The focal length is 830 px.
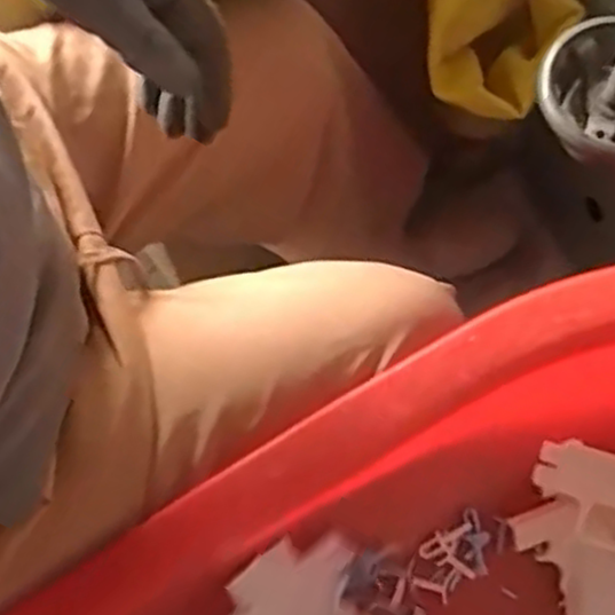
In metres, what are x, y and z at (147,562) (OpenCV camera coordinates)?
(-0.098, 0.157, 0.504)

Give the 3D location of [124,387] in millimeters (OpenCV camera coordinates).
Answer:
(-106, 47, 479)

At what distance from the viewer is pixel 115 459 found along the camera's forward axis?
18.39 inches

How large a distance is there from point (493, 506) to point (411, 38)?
54.6 centimetres

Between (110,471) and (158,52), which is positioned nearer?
(158,52)

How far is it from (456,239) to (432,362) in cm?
58.4

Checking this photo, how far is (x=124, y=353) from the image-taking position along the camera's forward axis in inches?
19.06

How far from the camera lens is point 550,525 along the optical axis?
22.85 inches

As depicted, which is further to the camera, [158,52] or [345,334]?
[345,334]

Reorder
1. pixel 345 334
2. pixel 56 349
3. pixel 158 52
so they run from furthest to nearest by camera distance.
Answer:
pixel 345 334 > pixel 56 349 > pixel 158 52

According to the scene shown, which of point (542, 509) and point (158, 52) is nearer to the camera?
point (158, 52)

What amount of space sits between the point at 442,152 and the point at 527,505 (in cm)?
67.8

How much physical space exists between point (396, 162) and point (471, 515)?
40.6 cm

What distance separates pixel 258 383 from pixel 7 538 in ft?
0.57

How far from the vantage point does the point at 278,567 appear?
0.53 metres

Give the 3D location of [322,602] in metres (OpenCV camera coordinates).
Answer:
(0.010, 0.198, 0.547)

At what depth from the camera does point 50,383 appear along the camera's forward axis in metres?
0.46

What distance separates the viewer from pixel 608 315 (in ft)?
1.52

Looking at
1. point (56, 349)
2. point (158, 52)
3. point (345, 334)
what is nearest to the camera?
point (158, 52)

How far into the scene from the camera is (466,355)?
18.67 inches

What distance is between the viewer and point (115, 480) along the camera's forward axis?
0.46 m

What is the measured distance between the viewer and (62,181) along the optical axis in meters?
0.54

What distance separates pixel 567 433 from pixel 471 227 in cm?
51.2
